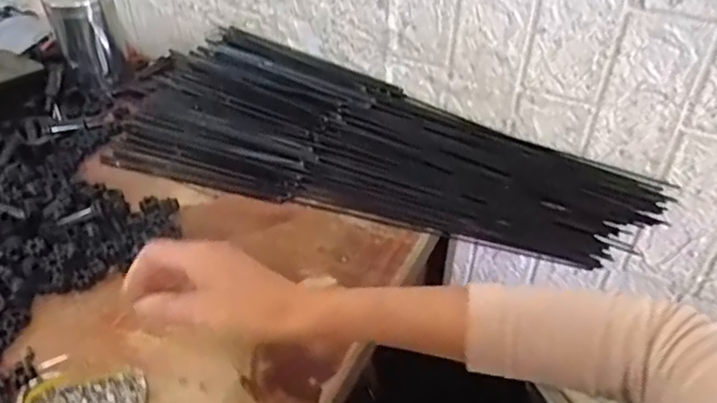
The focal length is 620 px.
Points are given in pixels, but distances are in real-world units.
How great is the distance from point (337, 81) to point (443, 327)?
0.362m

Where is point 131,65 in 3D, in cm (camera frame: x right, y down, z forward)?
(-29.5, -17.6, 80.7)

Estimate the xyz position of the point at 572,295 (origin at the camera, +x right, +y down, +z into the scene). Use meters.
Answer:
(0.133, 0.059, 0.387)

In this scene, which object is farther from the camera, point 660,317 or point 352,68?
point 352,68

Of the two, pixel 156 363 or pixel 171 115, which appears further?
pixel 171 115

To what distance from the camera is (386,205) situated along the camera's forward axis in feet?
2.060

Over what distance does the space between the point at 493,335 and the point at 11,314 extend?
1.272ft

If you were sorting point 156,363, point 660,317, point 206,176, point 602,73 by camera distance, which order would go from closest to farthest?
point 660,317
point 156,363
point 602,73
point 206,176

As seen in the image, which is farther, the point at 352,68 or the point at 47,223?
the point at 352,68

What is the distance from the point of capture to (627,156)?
23.88 inches

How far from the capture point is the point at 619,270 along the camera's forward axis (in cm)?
69.4

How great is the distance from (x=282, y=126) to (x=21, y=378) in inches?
13.52

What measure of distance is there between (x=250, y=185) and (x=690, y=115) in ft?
1.390

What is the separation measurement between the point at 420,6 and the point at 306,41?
0.149 m

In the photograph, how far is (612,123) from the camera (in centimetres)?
59.5

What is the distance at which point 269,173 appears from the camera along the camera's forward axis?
0.649 metres

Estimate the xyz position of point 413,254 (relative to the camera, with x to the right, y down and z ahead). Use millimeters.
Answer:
(51, 49, 579)

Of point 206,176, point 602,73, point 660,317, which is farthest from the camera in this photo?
point 206,176

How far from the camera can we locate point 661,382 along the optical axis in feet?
1.196

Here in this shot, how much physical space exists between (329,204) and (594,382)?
12.32 inches

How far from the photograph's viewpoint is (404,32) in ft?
2.119

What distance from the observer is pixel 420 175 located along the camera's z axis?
0.637m

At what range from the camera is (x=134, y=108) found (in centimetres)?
72.5
